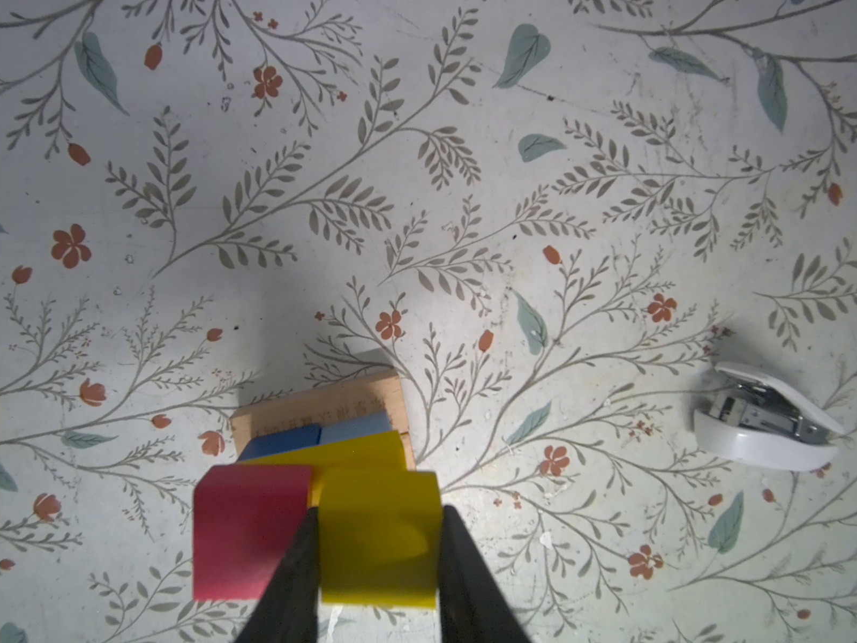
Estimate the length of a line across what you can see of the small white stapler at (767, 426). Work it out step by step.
Actual size ≈ 3.8 cm
Endpoints: (752, 464), (785, 383)
Size in pixels = √((785 − 752)² + (464 − 383)²) = 87 px
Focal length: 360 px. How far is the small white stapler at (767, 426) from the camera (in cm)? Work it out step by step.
Distance = focal length × actual size ÷ size in pixels = 360 × 3.8 ÷ 87 = 15.7 cm
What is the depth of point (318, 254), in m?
0.166
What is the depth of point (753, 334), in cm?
18.8
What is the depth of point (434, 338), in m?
0.174
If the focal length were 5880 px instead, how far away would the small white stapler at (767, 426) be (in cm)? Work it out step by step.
Distance = focal length × actual size ÷ size in pixels = 5880 × 3.8 ÷ 87 = 256.8 cm
